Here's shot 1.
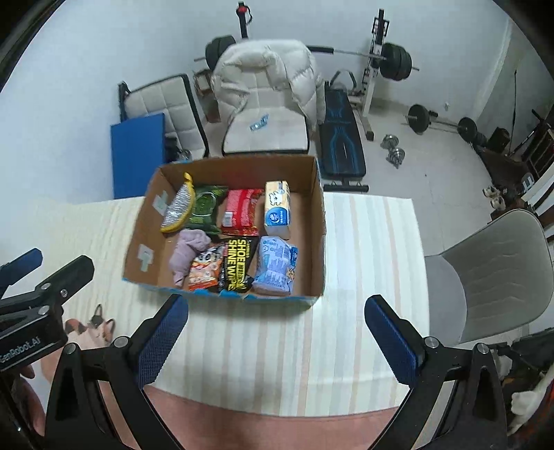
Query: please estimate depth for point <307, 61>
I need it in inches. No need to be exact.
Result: approx. 32 inches
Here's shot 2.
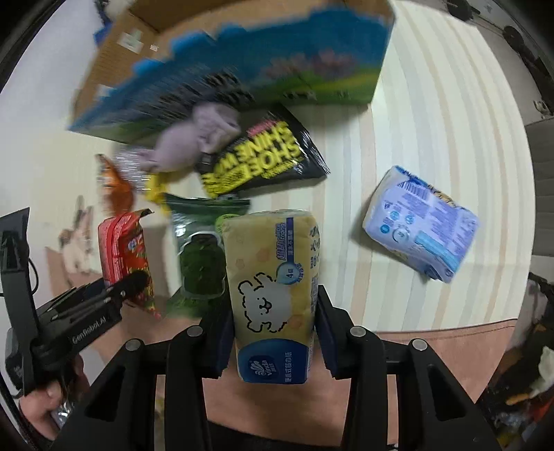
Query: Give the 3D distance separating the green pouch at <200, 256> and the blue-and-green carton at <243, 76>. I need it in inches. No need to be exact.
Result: approx. 6 inches
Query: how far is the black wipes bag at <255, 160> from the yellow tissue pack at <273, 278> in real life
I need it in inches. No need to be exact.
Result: approx. 5 inches
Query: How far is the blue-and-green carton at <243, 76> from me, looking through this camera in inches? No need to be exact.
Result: approx. 5 inches
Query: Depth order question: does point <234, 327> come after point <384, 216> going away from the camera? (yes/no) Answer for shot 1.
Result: no
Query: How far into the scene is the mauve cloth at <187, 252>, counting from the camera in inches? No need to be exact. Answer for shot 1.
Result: approx. 15 inches
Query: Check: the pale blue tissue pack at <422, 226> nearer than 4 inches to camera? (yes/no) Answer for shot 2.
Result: no
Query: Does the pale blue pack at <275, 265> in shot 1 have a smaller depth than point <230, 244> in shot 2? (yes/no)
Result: no
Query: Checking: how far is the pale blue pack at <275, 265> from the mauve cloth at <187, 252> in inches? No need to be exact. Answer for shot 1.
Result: approx. 6 inches
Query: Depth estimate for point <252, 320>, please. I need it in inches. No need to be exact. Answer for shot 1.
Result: approx. 14 inches
